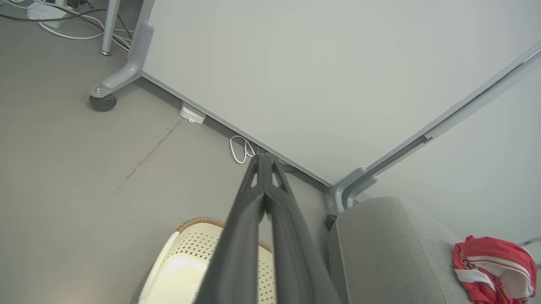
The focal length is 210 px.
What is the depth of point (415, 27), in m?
0.558
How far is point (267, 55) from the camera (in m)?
0.639
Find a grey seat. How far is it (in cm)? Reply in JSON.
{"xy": [391, 244], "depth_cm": 52.3}
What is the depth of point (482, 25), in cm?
53.4
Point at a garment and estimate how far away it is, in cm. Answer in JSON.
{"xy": [495, 264], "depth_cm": 41.2}
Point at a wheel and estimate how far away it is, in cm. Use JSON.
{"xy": [104, 104], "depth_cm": 58.8}
